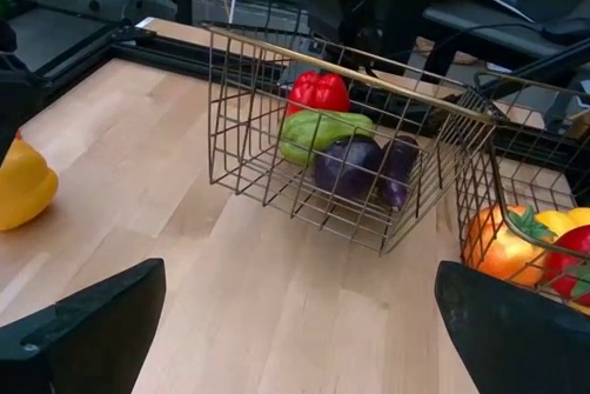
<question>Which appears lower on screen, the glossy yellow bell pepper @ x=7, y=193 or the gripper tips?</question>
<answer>The gripper tips are lower in the camera image.</answer>
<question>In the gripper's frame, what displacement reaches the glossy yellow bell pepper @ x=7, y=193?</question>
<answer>The gripper should go 9.6 inches to the left, 1.7 inches down and 9.0 inches forward.</answer>
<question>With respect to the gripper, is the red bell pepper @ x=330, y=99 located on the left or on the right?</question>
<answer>Easy: right.</answer>
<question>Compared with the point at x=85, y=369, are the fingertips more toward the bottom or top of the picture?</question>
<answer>The fingertips are nearer the top of the picture than the point at x=85, y=369.</answer>
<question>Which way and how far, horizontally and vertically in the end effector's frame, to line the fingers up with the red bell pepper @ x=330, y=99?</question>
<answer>The alignment correction needed for the red bell pepper @ x=330, y=99 in the gripper's frame is 2.2 inches to the right and 1.3 inches up.</answer>
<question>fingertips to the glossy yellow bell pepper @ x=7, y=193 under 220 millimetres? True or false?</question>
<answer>false</answer>
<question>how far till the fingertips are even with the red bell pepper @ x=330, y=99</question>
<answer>Around 12.0 inches to go.</answer>
